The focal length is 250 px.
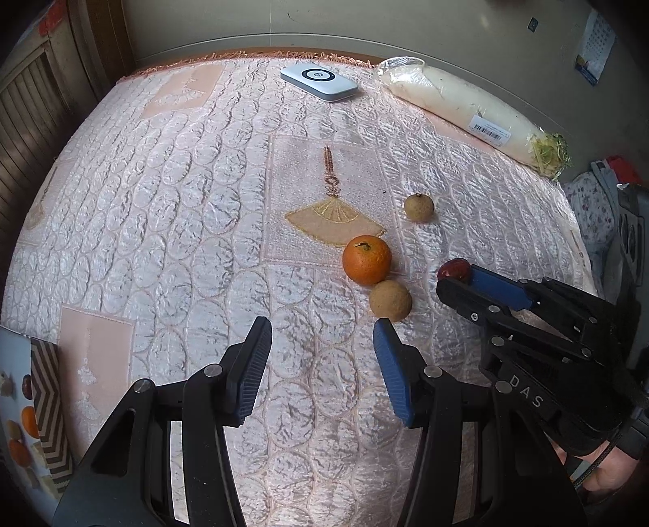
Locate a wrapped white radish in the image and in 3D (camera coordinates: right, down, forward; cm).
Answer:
[470, 110], at (18.7, -19.4, 22.6)

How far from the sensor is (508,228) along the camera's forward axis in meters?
0.213

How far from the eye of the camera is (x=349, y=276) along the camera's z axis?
16.1 centimetres

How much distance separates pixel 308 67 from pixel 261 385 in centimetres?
36.1

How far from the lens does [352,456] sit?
0.125m

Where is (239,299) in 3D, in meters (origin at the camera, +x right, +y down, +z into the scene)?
(-0.054, 0.023, 0.157)

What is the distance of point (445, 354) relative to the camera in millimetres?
158

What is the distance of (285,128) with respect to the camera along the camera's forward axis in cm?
22.4

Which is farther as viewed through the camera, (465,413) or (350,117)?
(350,117)

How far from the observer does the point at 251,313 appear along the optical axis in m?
0.154

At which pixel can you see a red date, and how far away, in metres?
(453, 270), 0.156 metres

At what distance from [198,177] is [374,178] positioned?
156 millimetres

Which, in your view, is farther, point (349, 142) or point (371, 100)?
point (371, 100)

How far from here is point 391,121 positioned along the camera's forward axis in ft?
0.820

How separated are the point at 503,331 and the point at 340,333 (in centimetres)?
9.9

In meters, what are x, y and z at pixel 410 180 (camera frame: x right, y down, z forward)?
(0.084, -0.079, 0.215)

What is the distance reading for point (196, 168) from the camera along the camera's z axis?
19.6cm

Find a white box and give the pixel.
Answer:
(48, 410)

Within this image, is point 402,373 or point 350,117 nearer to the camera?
point 402,373

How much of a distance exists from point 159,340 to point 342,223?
15.8 centimetres
